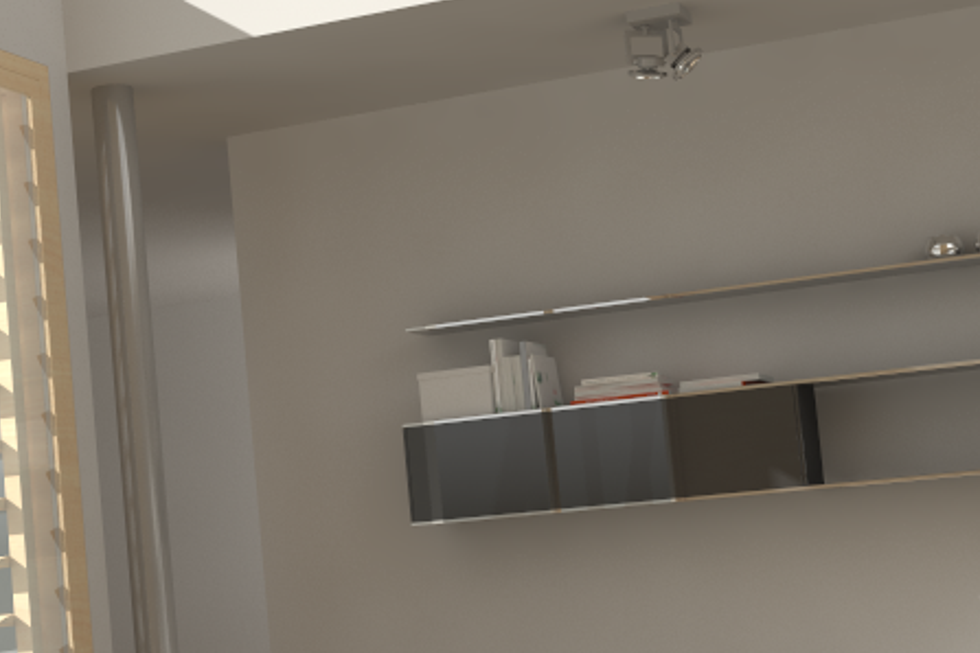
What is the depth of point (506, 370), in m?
5.95
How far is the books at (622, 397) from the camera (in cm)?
579.7
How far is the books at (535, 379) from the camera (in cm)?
592.3
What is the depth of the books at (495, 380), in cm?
596.2
